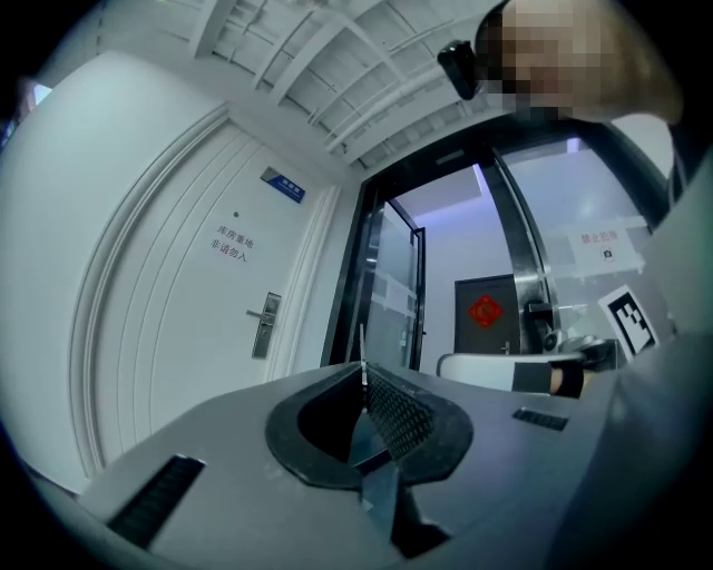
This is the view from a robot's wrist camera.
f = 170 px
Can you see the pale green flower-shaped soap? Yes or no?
no

At which pixel can you see a blue plate, and how far away, in cm?
(284, 186), 89.9 centimeters

